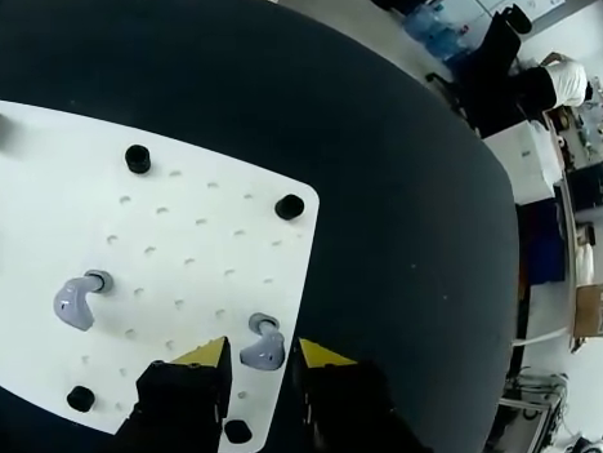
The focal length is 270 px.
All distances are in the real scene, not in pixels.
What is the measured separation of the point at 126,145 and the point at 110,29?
4.63 inches

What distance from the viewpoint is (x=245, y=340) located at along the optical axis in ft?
0.404

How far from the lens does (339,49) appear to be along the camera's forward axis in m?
0.215

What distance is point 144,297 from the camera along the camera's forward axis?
10.6 centimetres

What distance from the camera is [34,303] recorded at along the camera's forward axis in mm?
77

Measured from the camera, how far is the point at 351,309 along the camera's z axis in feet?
0.534

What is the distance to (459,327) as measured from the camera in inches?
8.56

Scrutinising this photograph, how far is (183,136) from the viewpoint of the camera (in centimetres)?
13.6

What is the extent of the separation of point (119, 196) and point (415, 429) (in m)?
0.281

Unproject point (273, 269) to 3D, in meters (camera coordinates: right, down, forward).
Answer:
(-0.014, 0.022, 0.137)

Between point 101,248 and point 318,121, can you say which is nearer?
point 101,248

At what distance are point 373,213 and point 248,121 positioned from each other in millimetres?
103

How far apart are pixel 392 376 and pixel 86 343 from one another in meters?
0.194

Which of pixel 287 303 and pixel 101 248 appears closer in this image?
pixel 101 248

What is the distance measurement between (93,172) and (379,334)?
0.197m

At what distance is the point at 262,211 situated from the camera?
0.459 feet

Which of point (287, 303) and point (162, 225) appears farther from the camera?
point (287, 303)

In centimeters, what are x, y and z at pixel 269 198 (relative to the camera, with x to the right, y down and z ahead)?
(-1.7, -1.5, 14.3)

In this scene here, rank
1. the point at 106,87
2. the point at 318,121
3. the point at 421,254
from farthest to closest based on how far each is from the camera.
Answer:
1. the point at 421,254
2. the point at 318,121
3. the point at 106,87

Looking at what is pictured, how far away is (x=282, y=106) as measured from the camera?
0.170 meters

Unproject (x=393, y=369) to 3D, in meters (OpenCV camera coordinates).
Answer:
(0.071, 0.103, 0.172)

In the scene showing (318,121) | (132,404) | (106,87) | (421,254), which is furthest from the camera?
(421,254)

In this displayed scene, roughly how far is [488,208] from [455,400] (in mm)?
227
